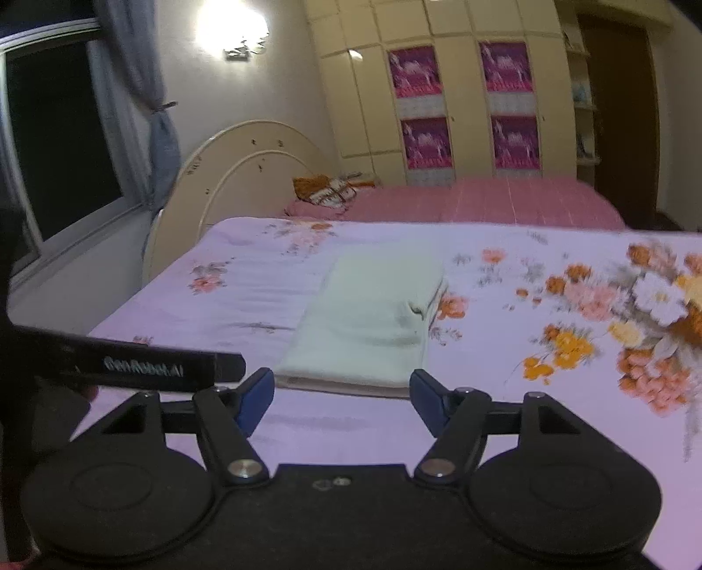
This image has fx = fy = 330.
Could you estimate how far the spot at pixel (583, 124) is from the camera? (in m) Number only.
2.057

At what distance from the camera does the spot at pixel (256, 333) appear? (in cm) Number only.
50.4

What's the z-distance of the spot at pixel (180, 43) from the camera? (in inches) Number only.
43.1

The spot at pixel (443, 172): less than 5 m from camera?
yes

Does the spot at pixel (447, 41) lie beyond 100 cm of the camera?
yes

